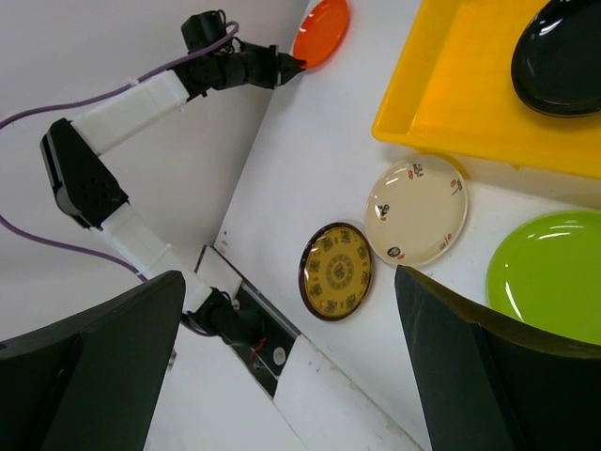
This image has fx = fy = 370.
The estimated depth of the point at x=54, y=264 from the camera is 73.6cm.
From the camera, the point at x=180, y=154 is more distant than the point at x=377, y=55 by 19.8cm.
The point at x=86, y=251 has a depth from the camera of 75.1cm.
The z-distance from the camera to the point at x=359, y=195 is 57.9cm.
Checking the point at x=100, y=31 against the point at x=228, y=105, the one with less depth is the point at x=100, y=31.
